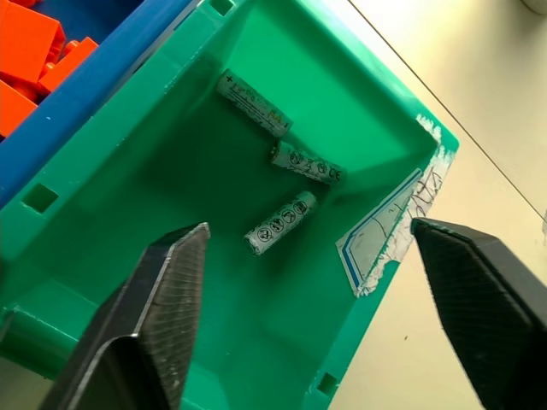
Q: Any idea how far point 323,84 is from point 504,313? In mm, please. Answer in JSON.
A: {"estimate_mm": 133}
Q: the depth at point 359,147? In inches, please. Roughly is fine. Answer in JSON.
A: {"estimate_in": 8}
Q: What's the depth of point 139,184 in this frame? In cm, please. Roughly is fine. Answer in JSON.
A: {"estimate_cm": 18}
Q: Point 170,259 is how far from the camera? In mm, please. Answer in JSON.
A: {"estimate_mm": 71}
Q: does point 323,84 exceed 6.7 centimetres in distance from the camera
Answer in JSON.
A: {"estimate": true}
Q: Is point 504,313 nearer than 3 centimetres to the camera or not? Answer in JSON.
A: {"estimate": false}
